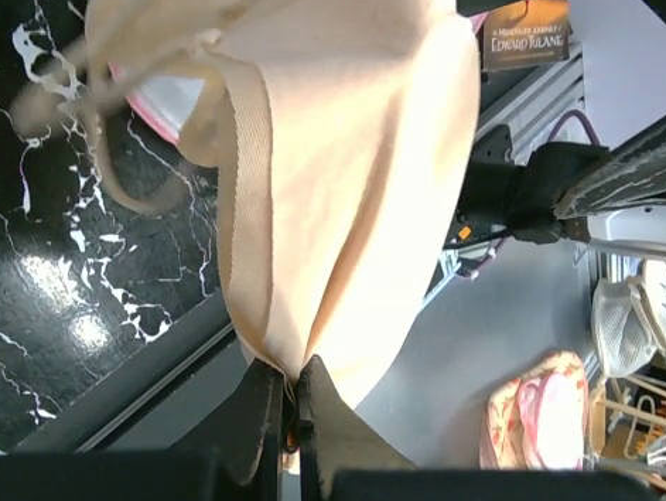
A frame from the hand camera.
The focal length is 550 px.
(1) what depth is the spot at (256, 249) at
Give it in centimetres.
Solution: It's roughly 11.0cm from the lens.
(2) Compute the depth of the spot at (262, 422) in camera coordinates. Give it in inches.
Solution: The camera is 3.5in from the spot at (262, 422).
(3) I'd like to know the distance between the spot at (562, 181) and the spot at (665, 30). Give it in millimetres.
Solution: ~342mm
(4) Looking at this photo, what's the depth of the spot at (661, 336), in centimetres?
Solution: The depth is 86.5cm.
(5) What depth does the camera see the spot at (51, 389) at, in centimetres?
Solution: About 32.7cm.
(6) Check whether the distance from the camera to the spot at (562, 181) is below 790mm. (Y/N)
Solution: Y
